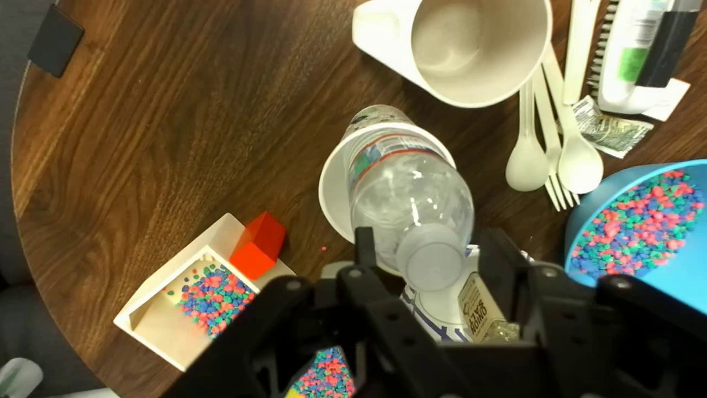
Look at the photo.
Let me know how far beyond the cap @ [436, 265] the red block @ [258, 246] sits along the viewing direction. [mm] A rough figure will do. Write numbers in words.
one hundred sixty-nine millimetres
Distance of the surface at [688, 250] from the lens? [mm] A rough figure will do. Write numbers in words.
four hundred two millimetres
Estimate how far from the lens the bottle @ [412, 194] is. [mm] A rough figure will do. Write numbers in words.
one hundred ninety millimetres
Tell me which of the cup @ [333, 191] and the surface at [93, 33] sits nearer to the lens.
the cup @ [333, 191]
What's the depth to the surface at [665, 231]? [mm] A rough figure will do. Write numbers in words.
three hundred ninety-five millimetres
Could you estimate how far the surface at [168, 155] is from the camera? [mm] A rough figure will do. Write numbers in words.
three hundred seventy-three millimetres
